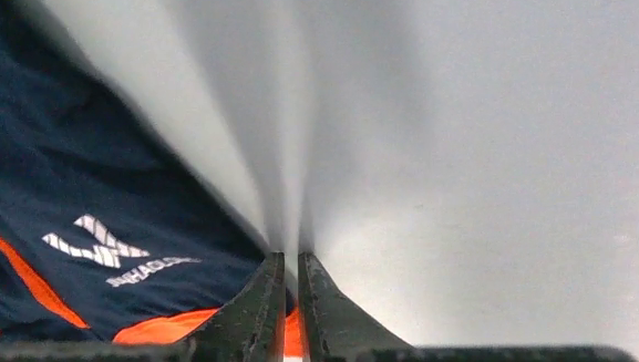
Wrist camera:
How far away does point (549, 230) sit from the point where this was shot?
4.3 in or so.
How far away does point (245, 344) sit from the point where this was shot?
3.0 in or so.
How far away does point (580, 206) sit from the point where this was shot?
4.0 in or so.
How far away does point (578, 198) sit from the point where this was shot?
4.0 in or so.
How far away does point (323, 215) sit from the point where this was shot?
5.2 in or so.
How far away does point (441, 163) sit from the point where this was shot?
4.2 in or so.
